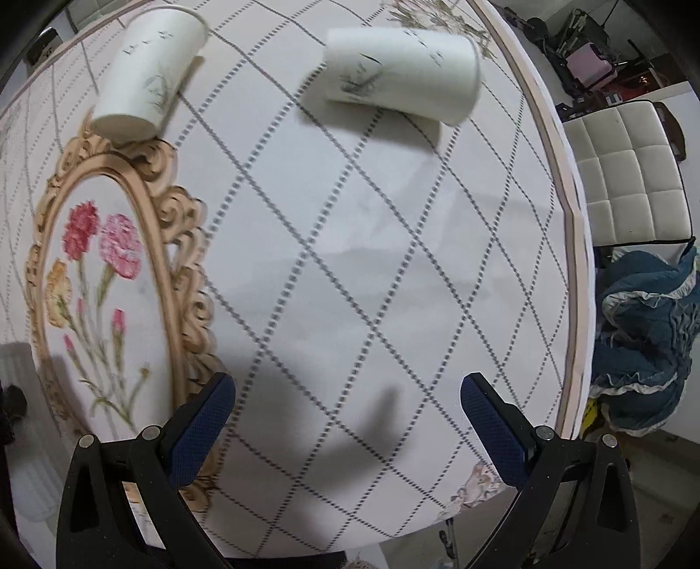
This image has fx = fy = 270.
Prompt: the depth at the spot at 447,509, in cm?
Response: 18.9 cm

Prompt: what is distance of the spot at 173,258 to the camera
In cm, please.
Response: 13.5 cm

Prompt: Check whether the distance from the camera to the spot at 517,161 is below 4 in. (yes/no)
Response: no

